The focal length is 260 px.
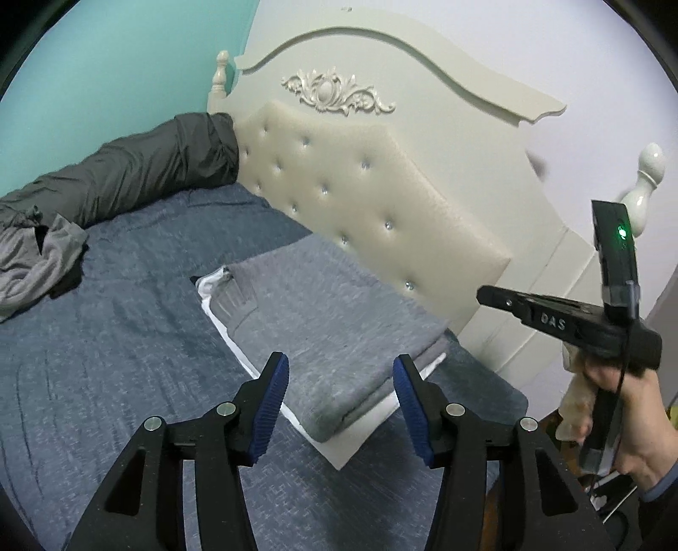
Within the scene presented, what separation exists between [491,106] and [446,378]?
474 millimetres

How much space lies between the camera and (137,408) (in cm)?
27.8

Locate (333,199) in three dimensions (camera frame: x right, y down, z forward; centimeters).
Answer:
(-1.3, -20.3, 58.5)

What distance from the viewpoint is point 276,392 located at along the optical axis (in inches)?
3.71

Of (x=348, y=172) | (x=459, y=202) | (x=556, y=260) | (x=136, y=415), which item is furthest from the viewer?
(x=348, y=172)

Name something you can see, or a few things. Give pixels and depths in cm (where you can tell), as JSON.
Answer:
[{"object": "crumpled light grey garment", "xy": [38, 263]}, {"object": "cream tufted headboard", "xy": [380, 202], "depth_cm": 50.6}, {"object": "blue woven bedspread", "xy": [105, 346]}]

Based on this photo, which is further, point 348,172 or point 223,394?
point 348,172

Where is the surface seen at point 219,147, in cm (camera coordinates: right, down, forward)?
(-39.3, -45.8, 70.1)

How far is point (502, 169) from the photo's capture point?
0.332 m

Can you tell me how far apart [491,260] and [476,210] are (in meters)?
0.091

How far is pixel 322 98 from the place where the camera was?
1.619 ft

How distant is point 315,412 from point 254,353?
110 mm

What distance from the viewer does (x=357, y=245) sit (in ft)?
1.935

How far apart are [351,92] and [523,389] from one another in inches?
31.57

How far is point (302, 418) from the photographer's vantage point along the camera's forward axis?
22.0 centimetres

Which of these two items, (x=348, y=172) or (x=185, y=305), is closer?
(x=185, y=305)

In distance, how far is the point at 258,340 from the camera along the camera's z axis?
0.296 metres

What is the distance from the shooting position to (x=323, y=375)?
240 millimetres
